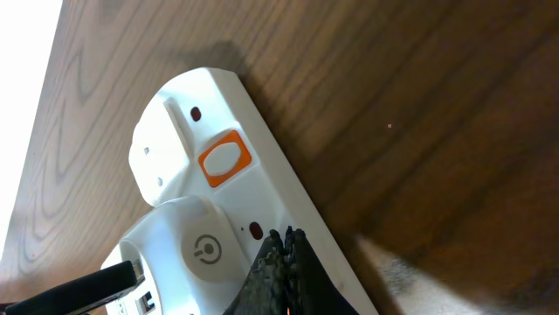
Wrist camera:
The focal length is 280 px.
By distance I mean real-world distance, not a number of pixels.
Q: Compute the norm of the vector from the spot at pixel 279,189 to the spot at pixel 34,150. Tell me briefly.
A: Looks like 44.3 centimetres.
Q: If I'm looking through this camera, how far away is the spot at pixel 224,232? Tell me briefly.
A: Looks like 9.7 centimetres.
Q: Is it more than 5 centimetres from the camera to the spot at pixel 279,189?
A: yes
